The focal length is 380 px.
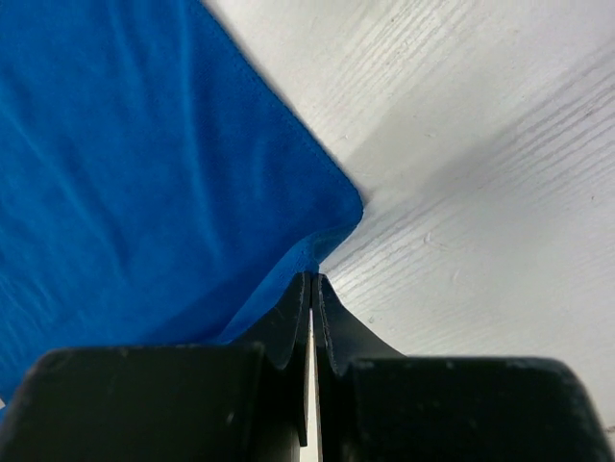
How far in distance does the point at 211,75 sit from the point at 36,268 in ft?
0.865

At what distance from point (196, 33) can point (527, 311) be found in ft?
0.689

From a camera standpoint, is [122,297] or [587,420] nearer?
[587,420]

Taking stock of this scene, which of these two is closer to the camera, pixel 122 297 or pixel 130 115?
pixel 130 115

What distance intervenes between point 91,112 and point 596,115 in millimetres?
259

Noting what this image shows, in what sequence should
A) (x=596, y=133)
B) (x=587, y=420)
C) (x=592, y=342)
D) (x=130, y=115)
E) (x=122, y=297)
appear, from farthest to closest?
(x=122, y=297) > (x=130, y=115) > (x=592, y=342) > (x=596, y=133) > (x=587, y=420)

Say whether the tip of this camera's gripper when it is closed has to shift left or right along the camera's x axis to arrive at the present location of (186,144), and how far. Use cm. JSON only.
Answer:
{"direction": "left", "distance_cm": 7.0}

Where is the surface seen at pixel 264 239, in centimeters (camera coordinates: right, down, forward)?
(-2.9, 0.1, 22.0)

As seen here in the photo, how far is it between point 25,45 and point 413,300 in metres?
0.273

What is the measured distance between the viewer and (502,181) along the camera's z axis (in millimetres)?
162

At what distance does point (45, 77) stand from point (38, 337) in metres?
0.280

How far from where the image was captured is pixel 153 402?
0.031 metres

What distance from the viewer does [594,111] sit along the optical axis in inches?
5.49

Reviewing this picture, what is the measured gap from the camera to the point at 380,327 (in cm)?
21.9

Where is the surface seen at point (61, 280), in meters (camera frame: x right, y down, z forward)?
(-0.218, 0.037, 0.321)

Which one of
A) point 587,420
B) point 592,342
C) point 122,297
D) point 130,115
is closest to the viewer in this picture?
point 587,420

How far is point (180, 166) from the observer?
21.9 centimetres

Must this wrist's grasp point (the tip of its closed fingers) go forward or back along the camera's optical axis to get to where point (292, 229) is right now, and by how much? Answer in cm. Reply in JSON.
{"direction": "forward", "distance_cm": 6.1}

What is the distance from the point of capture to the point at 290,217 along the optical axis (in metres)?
0.207

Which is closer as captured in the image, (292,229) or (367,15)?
(367,15)

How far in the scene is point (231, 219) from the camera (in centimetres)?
22.3

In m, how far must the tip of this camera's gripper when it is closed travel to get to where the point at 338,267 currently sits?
0.064

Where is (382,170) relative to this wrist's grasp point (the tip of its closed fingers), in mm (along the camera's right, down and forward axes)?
(33, -49, 30)

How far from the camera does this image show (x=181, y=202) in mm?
231

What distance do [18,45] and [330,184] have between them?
211 millimetres

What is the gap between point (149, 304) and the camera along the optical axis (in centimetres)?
29.1

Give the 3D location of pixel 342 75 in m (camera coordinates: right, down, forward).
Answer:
(0.012, -0.071, 0.167)
